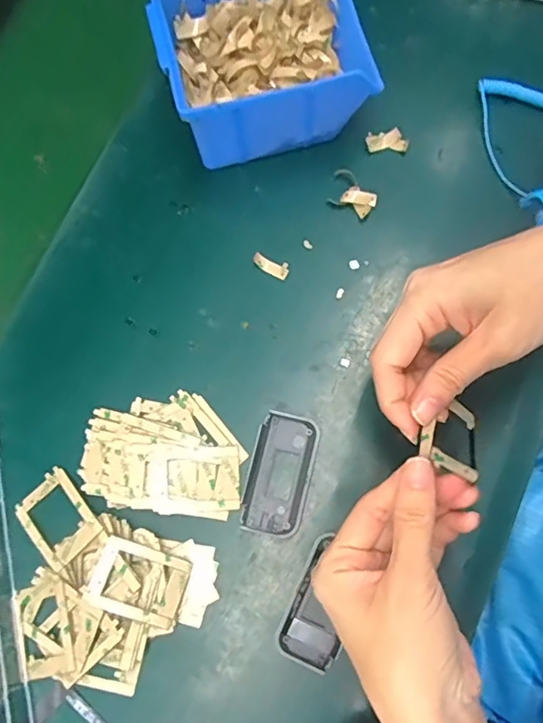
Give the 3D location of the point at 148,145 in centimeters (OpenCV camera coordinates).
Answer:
(-8.8, -15.5, 42.2)

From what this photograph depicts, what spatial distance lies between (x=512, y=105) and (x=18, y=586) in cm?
47.2

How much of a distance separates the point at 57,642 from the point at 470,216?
38.6cm

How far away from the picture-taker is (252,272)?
38.9cm

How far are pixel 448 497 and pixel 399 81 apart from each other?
317 millimetres

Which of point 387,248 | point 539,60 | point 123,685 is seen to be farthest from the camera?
point 539,60

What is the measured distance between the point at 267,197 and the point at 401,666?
1.022 feet

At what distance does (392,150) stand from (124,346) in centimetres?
23.6

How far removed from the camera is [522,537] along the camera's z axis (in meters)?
0.41

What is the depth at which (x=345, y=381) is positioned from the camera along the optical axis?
0.36 meters

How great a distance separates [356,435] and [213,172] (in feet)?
0.70

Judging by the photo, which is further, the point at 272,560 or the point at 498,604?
the point at 498,604

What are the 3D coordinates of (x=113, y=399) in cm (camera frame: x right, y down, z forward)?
(-10.3, 2.6, 36.9)

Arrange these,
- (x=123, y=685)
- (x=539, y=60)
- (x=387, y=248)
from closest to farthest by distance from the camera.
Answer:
(x=123, y=685) → (x=387, y=248) → (x=539, y=60)

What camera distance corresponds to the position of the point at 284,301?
15.08 inches

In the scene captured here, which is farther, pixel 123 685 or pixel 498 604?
pixel 498 604

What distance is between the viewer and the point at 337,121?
0.39 meters

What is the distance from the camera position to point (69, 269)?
0.41 meters

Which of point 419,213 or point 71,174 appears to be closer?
point 419,213

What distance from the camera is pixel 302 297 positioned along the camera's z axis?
1.257ft

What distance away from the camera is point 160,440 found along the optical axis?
35.2cm

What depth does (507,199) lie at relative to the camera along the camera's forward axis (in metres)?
0.39

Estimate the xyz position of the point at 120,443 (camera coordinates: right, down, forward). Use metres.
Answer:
(-0.095, 0.053, 0.353)
